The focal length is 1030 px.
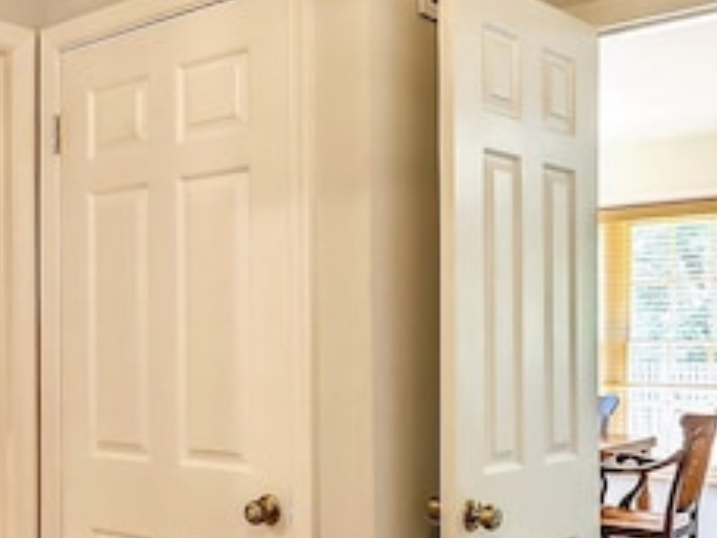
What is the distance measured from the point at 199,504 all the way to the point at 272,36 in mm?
1077

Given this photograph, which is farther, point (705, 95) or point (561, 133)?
point (705, 95)

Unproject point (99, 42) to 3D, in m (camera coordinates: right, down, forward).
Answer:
(-0.67, -0.57, 2.63)

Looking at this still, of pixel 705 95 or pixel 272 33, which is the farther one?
pixel 705 95

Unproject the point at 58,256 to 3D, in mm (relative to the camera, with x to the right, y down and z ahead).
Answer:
(-799, -31, 2679)

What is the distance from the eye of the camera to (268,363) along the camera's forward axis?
226 cm

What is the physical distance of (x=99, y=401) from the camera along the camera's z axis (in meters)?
2.58

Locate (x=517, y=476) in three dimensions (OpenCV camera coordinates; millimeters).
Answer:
(345, 462, 2290)

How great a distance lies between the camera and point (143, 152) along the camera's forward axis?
2.51 m

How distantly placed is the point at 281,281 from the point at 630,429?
524 cm

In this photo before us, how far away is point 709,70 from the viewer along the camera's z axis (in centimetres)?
519

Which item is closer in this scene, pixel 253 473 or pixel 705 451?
pixel 253 473

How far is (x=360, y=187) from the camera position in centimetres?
217

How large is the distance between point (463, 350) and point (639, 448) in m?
4.00

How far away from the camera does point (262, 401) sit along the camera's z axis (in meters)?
2.27

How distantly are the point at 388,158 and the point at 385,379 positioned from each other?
47cm

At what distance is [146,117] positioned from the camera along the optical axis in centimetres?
252

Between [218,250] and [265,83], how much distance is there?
388 mm

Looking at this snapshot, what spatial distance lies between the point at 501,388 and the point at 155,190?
946mm

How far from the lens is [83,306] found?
2.62 m

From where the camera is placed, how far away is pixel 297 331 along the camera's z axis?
221 cm
